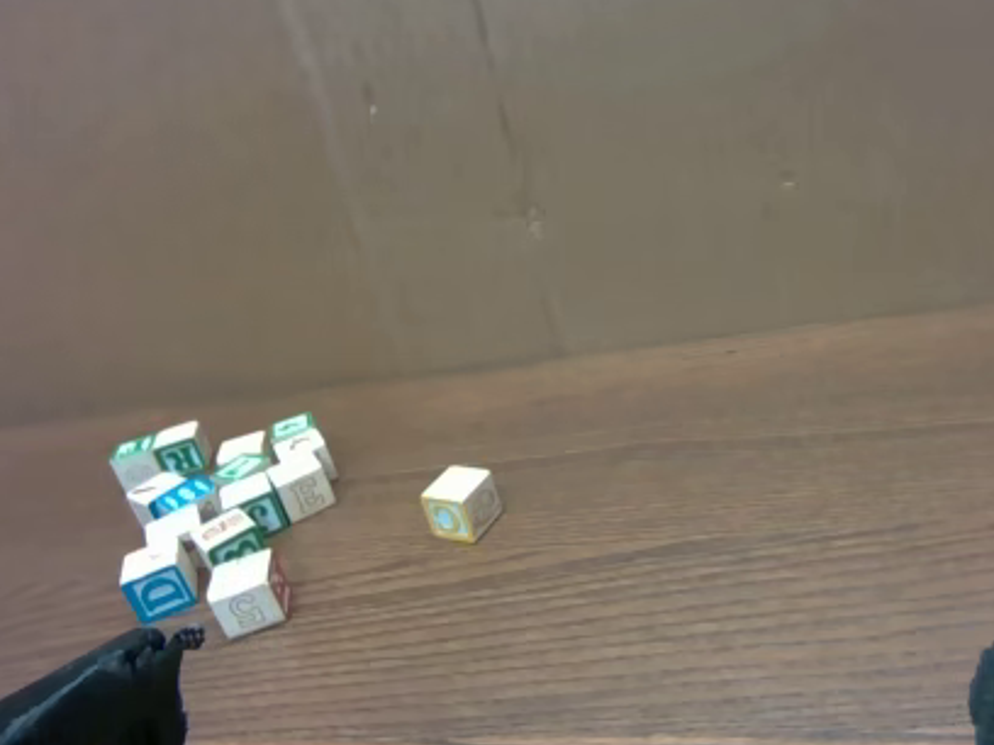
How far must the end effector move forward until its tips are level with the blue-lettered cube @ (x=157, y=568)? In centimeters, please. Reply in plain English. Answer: 27.6 cm along the approach axis.
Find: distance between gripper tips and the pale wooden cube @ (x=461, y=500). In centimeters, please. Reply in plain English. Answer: That's about 34.7 cm.
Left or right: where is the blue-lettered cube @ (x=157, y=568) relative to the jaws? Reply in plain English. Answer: Left, no doubt.
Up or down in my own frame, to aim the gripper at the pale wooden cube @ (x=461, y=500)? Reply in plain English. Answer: In the tool frame, the vertical direction toward the pale wooden cube @ (x=461, y=500) is down.
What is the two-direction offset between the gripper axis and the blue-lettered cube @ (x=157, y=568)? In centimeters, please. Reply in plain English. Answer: It's 24.3 cm left and 19.9 cm down in the gripper's frame.
